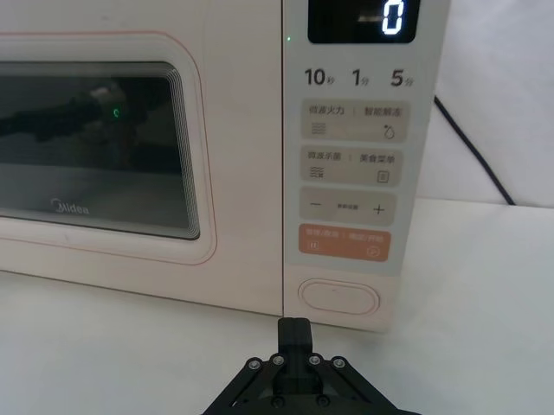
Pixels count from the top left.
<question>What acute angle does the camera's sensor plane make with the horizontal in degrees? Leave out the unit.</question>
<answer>63</answer>
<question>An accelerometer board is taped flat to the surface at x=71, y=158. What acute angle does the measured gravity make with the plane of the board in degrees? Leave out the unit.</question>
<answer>2</answer>
